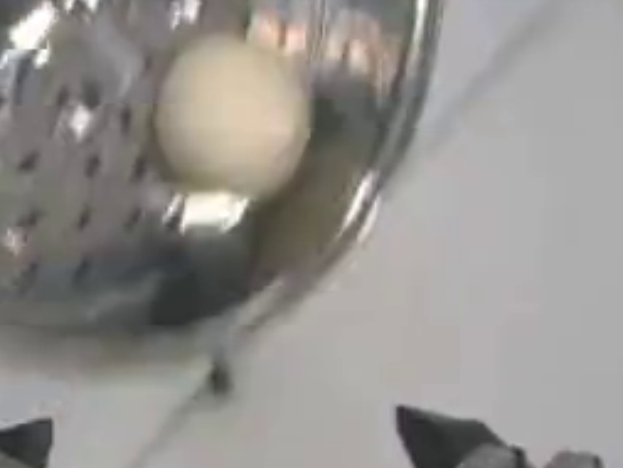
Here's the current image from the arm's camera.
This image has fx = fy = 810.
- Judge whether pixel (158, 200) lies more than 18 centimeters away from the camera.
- Yes
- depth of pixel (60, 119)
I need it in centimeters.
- It's roughly 32.6 centimeters from the lens.
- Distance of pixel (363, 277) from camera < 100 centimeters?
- Yes
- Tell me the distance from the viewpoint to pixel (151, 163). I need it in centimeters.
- It's 35.7 centimeters away.
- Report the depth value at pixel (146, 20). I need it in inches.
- Roughly 13.7 inches.
